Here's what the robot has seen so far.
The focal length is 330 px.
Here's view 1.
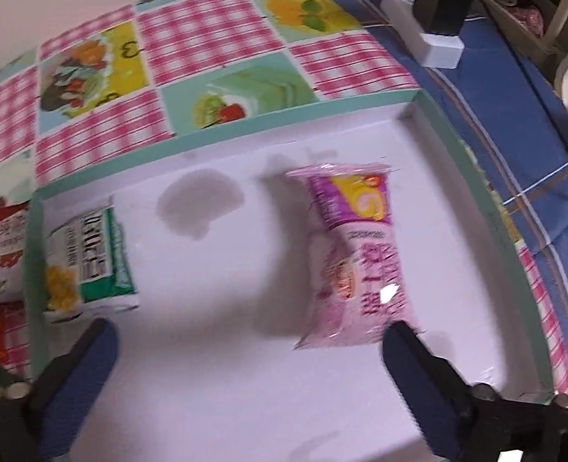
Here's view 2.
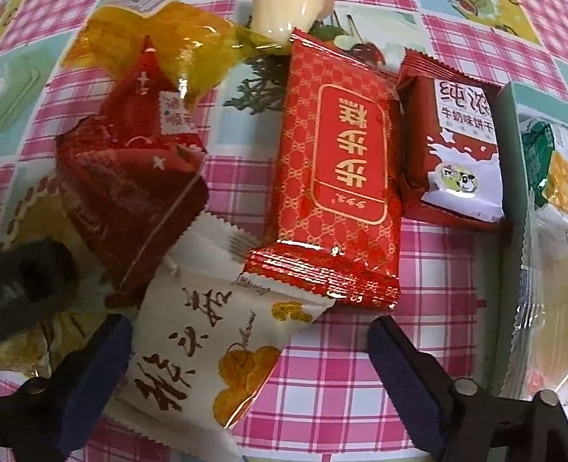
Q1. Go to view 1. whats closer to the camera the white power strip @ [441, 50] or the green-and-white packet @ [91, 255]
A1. The green-and-white packet

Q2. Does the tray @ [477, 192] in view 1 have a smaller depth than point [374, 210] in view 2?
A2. No

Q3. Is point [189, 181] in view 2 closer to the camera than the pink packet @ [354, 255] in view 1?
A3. Yes

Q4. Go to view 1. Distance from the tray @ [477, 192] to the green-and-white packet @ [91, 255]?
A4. 9.6 in

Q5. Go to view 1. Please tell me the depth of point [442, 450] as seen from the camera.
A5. 2.5 in

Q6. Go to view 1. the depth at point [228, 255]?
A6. 7.7 in

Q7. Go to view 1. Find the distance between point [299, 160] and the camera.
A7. 8.7 in

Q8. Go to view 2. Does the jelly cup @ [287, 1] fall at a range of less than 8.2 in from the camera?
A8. Yes

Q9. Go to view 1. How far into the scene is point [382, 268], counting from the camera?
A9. 6.1 in

